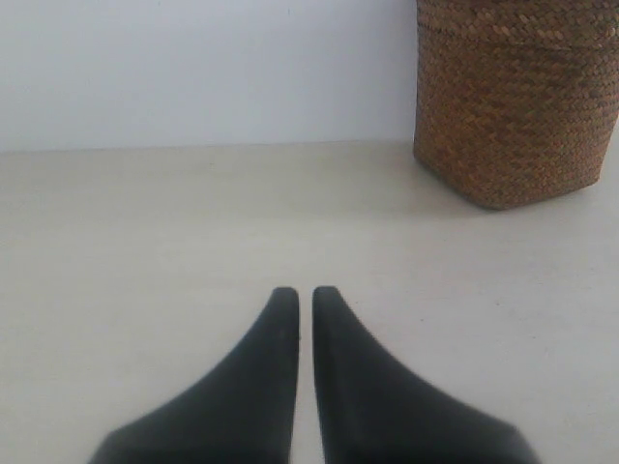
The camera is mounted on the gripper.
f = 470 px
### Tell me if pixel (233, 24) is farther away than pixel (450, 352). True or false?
true

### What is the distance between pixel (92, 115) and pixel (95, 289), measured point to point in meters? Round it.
0.33

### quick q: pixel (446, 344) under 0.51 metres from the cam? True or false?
true

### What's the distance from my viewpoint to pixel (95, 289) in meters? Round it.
0.41

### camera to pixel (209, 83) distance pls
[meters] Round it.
0.64

